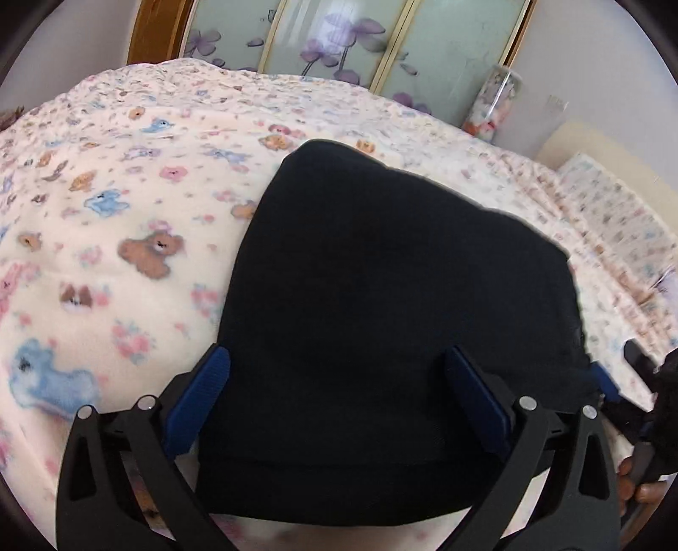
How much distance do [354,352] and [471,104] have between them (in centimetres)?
231.3

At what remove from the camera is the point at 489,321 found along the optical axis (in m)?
0.125

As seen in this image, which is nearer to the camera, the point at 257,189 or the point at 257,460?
the point at 257,460

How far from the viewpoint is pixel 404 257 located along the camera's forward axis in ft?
0.441

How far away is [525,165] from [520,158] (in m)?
0.067

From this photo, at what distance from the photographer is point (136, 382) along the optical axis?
0.232 ft

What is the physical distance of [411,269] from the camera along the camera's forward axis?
131 millimetres

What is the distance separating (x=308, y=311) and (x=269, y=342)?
2.2 cm

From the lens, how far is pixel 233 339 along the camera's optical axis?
99 millimetres

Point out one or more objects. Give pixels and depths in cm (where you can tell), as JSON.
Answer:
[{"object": "teddy-bear blanket", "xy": [126, 237], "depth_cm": 11.5}, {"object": "pillow", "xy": [614, 221]}, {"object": "dark navy pants", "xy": [403, 296], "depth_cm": 12.1}]

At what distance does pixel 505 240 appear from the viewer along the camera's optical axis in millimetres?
169

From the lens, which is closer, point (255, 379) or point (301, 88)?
point (255, 379)

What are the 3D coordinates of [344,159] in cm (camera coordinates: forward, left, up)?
(17.5, -0.5, 8.5)

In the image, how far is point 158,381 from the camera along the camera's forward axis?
0.075 m

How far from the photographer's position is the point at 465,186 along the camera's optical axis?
0.386 m

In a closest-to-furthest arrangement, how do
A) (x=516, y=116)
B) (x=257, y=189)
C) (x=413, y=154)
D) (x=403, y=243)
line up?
1. (x=403, y=243)
2. (x=257, y=189)
3. (x=413, y=154)
4. (x=516, y=116)

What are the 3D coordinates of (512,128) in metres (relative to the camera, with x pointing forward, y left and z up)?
(1.310, -1.235, 1.053)

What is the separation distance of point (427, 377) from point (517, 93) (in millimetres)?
2189
